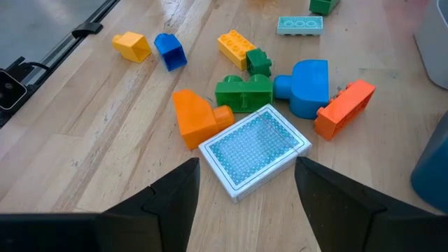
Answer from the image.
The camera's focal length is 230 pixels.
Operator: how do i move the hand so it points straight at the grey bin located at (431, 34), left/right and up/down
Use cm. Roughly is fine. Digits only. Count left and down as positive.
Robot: [-23, -6]
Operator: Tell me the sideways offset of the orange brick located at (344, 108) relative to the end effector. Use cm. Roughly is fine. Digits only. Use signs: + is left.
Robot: -10
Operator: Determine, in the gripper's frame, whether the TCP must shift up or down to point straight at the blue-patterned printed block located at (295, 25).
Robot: up
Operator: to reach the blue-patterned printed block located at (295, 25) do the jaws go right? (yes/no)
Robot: yes
